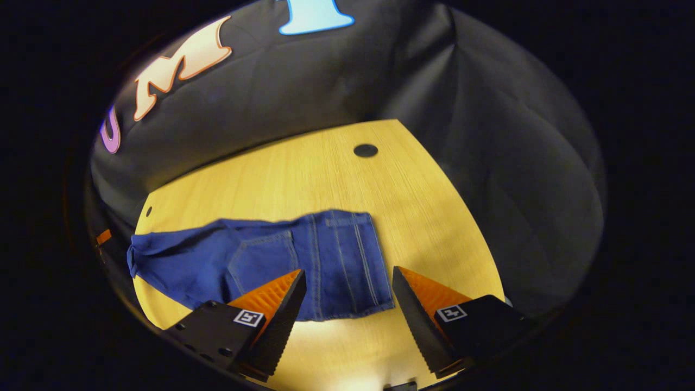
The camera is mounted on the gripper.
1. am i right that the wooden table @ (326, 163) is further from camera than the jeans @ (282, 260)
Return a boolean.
True
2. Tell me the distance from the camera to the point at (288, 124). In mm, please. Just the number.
425
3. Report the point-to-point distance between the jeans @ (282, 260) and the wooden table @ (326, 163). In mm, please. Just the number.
256
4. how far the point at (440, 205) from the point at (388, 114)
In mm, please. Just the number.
385
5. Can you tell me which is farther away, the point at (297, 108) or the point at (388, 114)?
point at (388, 114)
